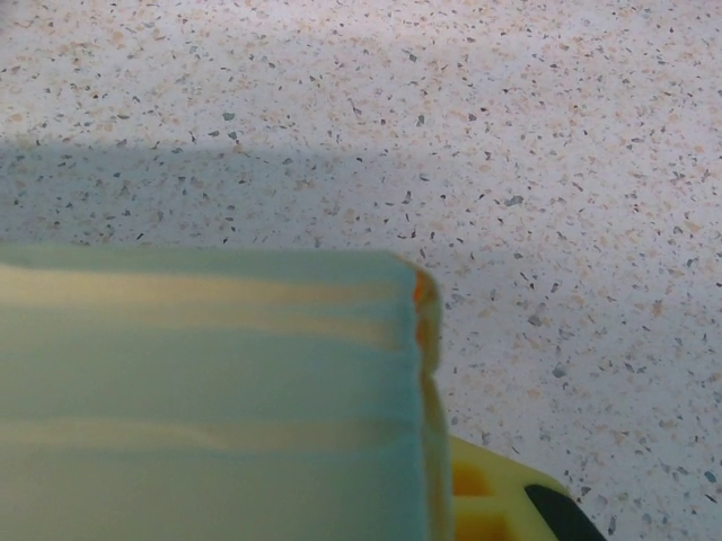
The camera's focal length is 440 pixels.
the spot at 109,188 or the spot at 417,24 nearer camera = spot at 109,188
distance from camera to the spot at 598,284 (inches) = 5.8
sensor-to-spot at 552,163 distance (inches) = 6.5
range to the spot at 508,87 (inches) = 7.0
